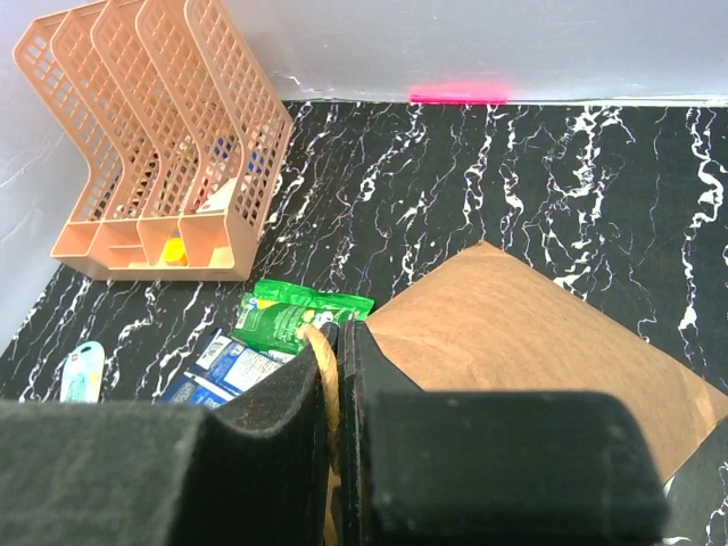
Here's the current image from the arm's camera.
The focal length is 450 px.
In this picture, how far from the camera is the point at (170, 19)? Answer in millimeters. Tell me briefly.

The estimated depth of the point at (170, 19) from the camera is 627 mm.

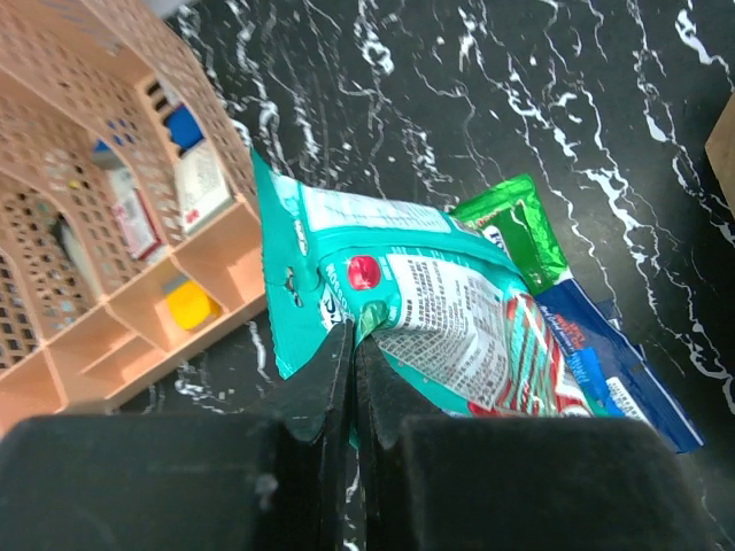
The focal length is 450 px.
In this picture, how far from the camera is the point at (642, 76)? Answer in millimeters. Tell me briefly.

The estimated depth of the point at (642, 76) from the camera is 379 mm.

